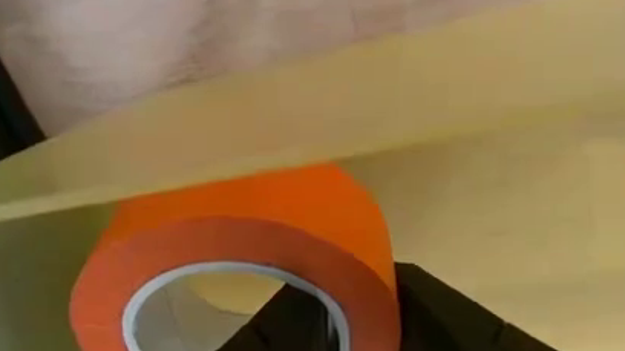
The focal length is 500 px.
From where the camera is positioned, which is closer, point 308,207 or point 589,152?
point 308,207

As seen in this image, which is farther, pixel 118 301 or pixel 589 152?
pixel 589 152

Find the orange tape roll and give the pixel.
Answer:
[230,278]

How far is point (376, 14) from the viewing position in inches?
4.24

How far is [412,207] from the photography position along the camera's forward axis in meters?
0.13

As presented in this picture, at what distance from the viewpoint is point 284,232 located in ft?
0.26

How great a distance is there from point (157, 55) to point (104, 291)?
0.06m

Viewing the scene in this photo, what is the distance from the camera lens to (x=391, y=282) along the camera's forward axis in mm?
88

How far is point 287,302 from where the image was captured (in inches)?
3.26

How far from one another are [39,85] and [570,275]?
14.7cm

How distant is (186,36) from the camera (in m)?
0.12

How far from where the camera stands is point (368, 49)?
0.11 m

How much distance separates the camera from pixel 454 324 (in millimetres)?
74

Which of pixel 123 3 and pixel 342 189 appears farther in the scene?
pixel 123 3

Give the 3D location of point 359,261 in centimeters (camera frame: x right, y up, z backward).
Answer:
(0.8, -1.4, -8.3)

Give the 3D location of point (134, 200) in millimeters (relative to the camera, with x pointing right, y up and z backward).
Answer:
(-32, -4, -89)

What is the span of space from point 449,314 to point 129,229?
54 millimetres

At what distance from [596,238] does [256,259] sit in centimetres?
9.0
